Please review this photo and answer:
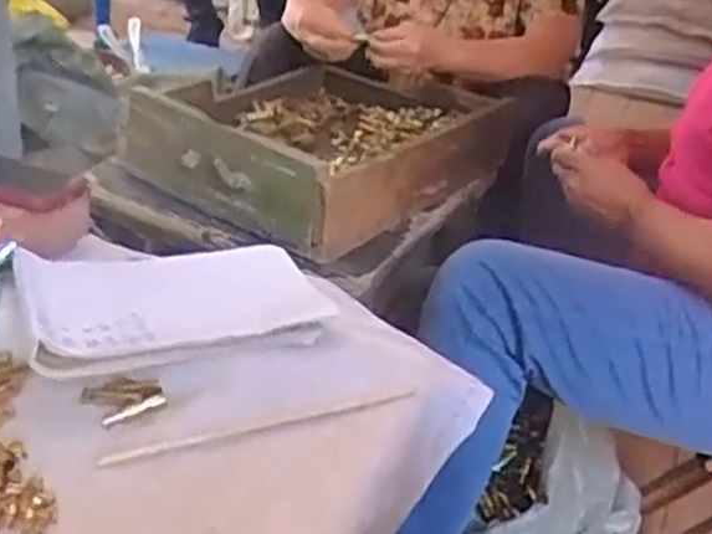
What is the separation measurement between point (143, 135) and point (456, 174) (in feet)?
1.409

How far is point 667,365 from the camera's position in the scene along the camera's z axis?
2.952ft

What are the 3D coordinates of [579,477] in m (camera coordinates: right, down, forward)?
(0.287, 0.271, 1.135)

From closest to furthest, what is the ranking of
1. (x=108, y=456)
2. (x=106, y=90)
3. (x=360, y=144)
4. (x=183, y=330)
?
(x=108, y=456) → (x=183, y=330) → (x=360, y=144) → (x=106, y=90)

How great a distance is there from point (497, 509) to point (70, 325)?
79.8 centimetres

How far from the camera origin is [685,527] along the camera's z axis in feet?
4.037

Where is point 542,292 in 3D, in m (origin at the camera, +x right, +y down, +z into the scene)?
(0.190, 0.026, 0.903)

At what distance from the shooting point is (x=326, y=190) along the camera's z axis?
94.7cm

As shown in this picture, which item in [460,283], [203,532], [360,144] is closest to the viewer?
[203,532]

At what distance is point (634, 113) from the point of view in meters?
2.771

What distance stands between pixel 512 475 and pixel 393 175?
1.458 ft

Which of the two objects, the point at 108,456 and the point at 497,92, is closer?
the point at 108,456

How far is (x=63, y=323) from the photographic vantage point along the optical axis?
548 millimetres

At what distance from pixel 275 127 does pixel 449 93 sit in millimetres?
268

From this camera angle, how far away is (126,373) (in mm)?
547

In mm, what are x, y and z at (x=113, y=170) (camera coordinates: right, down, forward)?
(-317, -126, 1125)

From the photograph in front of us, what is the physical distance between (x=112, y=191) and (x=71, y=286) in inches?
21.29

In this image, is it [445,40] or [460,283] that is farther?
[445,40]

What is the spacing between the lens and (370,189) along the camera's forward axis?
3.324ft

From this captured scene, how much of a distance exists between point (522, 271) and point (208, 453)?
0.496 metres

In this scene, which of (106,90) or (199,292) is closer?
(199,292)

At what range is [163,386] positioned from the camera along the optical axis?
1.767 feet

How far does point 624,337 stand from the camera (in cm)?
89.5
